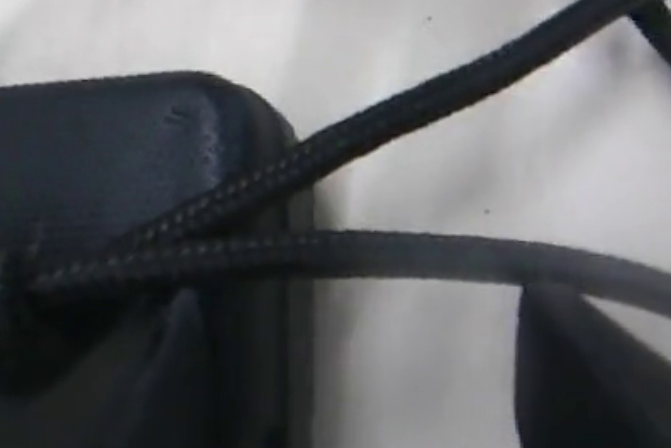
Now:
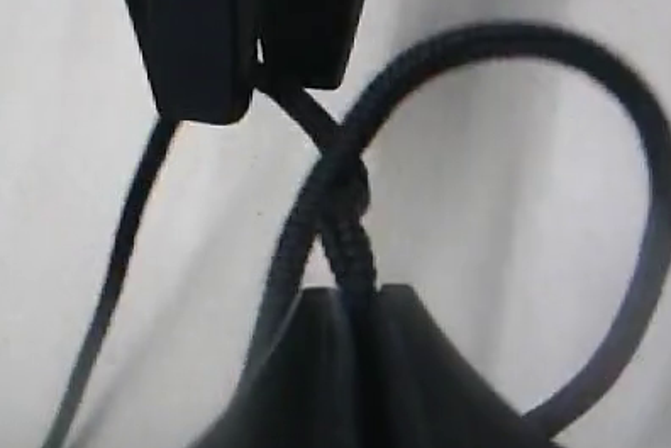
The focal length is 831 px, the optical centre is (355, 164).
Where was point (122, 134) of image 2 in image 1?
out of view
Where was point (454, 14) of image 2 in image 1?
out of view
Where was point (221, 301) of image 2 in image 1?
out of view
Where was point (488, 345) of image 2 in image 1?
out of view
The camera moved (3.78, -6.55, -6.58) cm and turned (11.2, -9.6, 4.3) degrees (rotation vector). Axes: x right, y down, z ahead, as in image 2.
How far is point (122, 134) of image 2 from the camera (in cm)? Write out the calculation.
Same point in image 1: out of view, so can't triangulate
Depth by eye ≈ 33.7 cm
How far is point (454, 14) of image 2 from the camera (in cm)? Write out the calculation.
Same point in image 1: out of view, so can't triangulate
Depth by eye ≈ 29.2 cm
